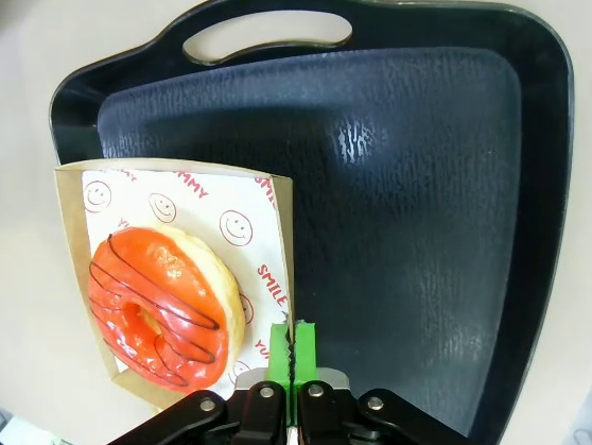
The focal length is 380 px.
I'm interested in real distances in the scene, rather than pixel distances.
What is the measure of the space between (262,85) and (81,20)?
0.14m

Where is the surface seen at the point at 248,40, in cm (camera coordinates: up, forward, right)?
(9.3, 18.1, -2.3)

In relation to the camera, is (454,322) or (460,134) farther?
(454,322)

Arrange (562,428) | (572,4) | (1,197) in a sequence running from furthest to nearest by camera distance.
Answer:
(1,197), (562,428), (572,4)

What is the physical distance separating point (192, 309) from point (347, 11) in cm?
14.7

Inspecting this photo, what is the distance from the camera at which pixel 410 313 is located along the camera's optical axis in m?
0.22

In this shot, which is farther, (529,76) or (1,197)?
(1,197)

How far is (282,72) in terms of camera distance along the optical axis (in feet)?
0.61

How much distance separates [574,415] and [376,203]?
0.26 m

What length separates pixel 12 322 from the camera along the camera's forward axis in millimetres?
367

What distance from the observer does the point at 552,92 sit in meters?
0.14

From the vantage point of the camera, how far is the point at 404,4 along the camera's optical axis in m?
0.14

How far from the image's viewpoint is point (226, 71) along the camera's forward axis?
0.19 m

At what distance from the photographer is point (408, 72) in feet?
0.56

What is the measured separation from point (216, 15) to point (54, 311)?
326 mm

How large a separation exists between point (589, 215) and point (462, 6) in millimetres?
135

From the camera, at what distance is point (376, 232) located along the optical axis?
8.23 inches

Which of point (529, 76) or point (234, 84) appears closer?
point (529, 76)

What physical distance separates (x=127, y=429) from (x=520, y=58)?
20.14 inches

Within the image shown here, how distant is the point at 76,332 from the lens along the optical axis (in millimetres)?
331

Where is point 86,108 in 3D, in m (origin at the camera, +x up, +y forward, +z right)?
(0.073, 0.211, -0.131)

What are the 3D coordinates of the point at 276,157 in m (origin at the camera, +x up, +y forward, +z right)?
(0.035, 0.206, -0.010)

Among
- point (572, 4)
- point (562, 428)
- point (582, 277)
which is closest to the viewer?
point (572, 4)
